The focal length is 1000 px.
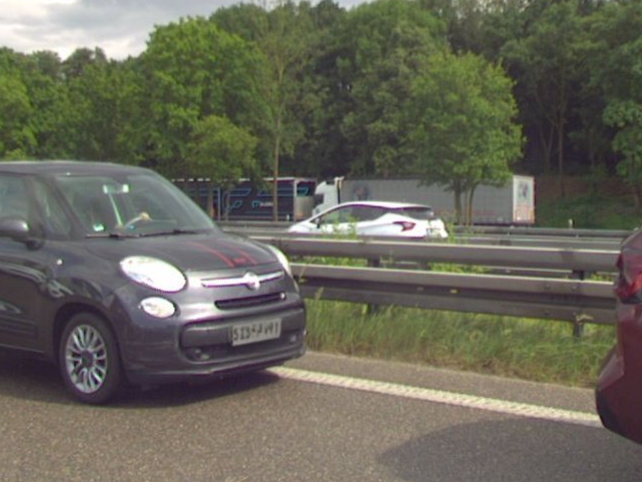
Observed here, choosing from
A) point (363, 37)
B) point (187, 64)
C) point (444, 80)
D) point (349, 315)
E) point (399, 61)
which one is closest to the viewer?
point (349, 315)

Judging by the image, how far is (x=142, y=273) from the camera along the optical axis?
644cm

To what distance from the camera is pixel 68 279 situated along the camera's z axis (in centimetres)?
661

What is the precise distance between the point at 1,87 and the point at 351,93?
82.1 ft

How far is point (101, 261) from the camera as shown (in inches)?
261

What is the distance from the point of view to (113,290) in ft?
21.2

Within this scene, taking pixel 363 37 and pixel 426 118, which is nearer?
pixel 426 118

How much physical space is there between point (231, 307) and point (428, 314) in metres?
2.51

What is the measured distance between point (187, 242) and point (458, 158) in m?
37.9

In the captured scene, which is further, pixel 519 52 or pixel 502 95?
pixel 519 52

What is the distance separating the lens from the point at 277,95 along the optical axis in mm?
56181

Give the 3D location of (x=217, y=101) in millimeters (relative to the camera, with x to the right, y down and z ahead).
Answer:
(-5623, -7285, 53353)

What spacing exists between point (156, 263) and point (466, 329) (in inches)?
114

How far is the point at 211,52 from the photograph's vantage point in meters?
55.5

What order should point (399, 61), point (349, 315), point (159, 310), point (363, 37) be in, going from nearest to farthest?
point (159, 310) < point (349, 315) < point (399, 61) < point (363, 37)

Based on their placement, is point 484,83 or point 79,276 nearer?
point 79,276

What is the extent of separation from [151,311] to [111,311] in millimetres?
259

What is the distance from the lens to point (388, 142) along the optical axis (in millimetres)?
71482

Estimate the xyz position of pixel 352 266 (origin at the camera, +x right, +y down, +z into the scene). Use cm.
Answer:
(32, 26, 1085)

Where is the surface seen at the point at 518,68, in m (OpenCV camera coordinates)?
(14.78, -12.61, 75.00)

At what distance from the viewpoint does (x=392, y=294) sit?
28.4 ft

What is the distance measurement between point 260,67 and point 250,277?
1954 inches

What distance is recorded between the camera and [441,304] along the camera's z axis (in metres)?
8.34
